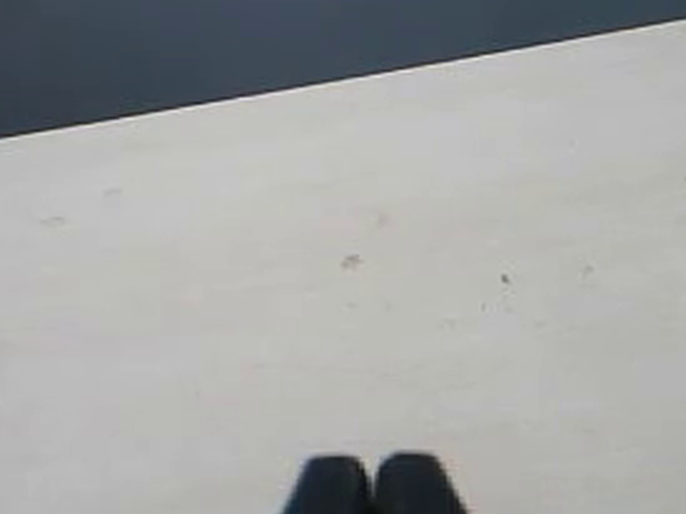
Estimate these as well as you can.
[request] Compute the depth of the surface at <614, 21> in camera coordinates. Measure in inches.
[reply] The depth is 40.7 in.
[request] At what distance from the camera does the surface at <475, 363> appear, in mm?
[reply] It's 466 mm away.
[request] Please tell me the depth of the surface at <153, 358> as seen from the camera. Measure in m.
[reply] Its depth is about 0.510 m.
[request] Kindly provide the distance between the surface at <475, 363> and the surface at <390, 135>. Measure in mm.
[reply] Around 205 mm.
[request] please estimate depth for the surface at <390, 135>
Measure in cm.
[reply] The camera is 64.2 cm from the surface at <390, 135>.
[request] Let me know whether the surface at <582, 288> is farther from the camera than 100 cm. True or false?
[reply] False.
